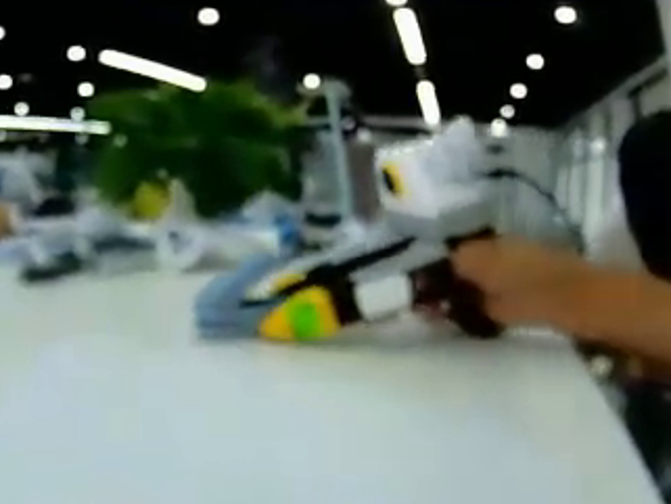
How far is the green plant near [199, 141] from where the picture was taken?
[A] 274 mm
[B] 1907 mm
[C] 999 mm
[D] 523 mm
D
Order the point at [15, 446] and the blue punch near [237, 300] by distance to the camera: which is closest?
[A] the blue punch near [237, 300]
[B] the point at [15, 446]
B
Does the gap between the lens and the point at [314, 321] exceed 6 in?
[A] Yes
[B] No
A
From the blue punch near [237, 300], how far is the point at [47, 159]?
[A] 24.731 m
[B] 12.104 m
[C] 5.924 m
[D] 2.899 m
C
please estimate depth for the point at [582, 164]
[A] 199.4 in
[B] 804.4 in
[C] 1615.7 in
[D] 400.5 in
A
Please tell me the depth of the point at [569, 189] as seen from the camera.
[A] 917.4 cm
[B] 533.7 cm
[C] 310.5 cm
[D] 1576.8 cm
B
